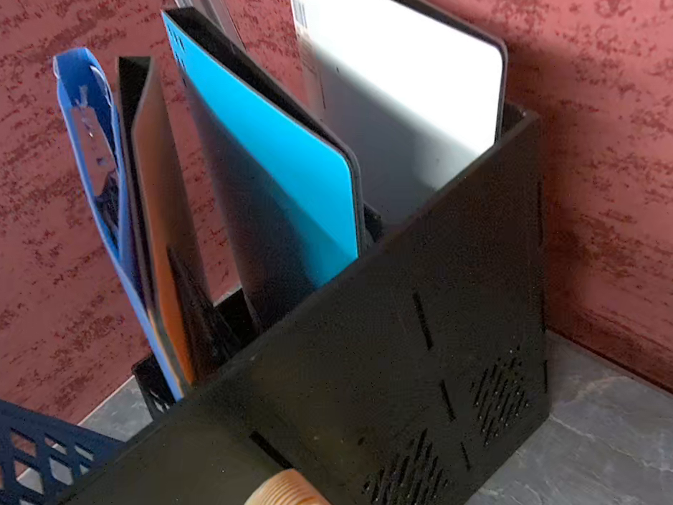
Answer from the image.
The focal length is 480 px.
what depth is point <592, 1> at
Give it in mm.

240

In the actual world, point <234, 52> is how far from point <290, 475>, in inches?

7.9

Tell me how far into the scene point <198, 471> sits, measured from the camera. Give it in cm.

18.0

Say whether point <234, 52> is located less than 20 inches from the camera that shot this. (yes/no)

Yes.

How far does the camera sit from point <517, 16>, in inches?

11.1

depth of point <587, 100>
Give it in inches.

10.8

